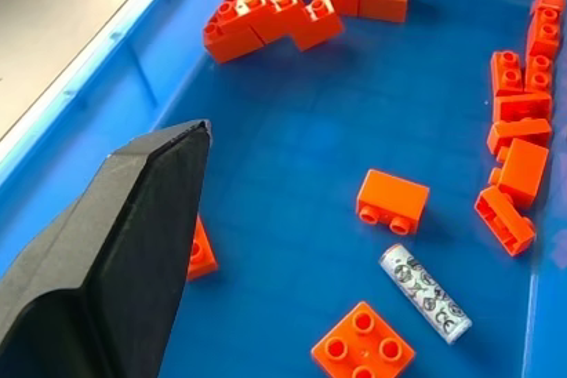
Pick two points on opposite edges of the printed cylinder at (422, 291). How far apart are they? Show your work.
Physical size ≈ 4.5 cm
Endpoints: (386, 250), (461, 335)
Size in the image = √((461 - 386)² + (335 - 250)²) = 113 px
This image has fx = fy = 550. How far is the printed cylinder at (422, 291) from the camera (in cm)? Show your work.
Distance = focal length · physical size / size in the image = 550 · 4.5 / 113 = 21.9 cm
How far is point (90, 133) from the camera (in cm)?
23.9
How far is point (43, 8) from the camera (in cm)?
35.9
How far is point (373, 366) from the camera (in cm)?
20.4
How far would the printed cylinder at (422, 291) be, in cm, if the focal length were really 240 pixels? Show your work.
Distance = focal length · physical size / size in the image = 240 · 4.5 / 113 = 9.6 cm
